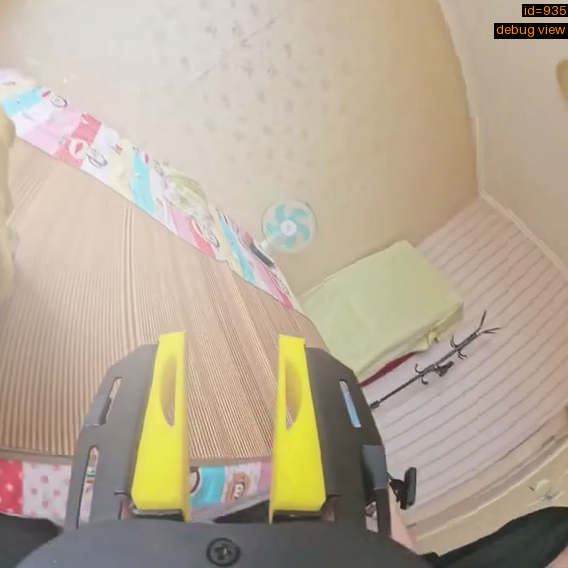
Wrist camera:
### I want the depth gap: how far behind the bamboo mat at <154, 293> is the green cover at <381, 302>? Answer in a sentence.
Relative to the bamboo mat at <154, 293>, the green cover at <381, 302> is further back by 1.85 m.

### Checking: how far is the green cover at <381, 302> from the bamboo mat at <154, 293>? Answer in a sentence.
The distance from the green cover at <381, 302> to the bamboo mat at <154, 293> is 2.20 m.

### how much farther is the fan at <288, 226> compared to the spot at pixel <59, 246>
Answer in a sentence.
The fan at <288, 226> is more remote from the camera than the spot at pixel <59, 246> by 1.36 m.

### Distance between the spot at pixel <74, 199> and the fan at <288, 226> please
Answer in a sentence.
Measured point to point, the spot at pixel <74, 199> and the fan at <288, 226> are 1.35 m apart.

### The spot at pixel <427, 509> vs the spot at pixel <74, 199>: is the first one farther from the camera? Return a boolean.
true

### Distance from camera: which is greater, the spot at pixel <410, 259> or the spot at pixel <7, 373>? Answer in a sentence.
Of the spot at pixel <410, 259> and the spot at pixel <7, 373>, the one farther from the camera is the spot at pixel <410, 259>.

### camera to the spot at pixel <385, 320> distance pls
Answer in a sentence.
Relative to the camera, the spot at pixel <385, 320> sits at a depth of 2.35 m.

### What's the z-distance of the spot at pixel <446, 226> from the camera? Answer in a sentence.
Looking through the camera, the spot at pixel <446, 226> is about 2.87 m away.

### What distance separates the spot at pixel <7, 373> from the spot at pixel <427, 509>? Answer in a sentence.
The actual distance between the spot at pixel <7, 373> and the spot at pixel <427, 509> is close to 3.03 m.

